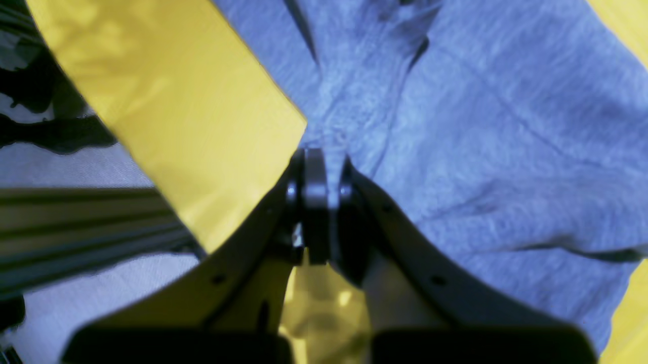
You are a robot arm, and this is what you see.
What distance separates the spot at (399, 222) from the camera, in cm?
8.0
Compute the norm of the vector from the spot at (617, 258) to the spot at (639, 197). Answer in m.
0.039
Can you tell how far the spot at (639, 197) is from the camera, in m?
0.153
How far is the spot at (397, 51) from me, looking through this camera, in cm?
17.0
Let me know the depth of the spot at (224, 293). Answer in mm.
55
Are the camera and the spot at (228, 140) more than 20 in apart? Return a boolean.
False
